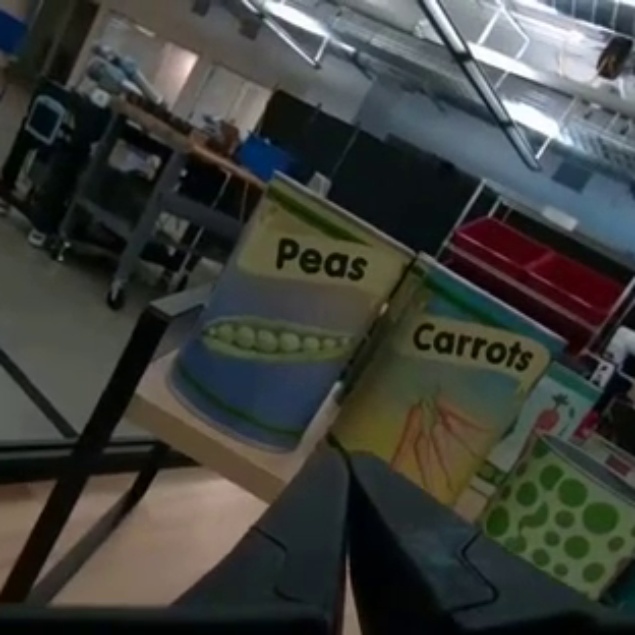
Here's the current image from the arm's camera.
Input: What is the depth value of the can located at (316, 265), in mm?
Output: 258 mm
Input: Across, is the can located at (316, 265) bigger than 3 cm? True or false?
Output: true
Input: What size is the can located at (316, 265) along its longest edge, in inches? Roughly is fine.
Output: 4 in
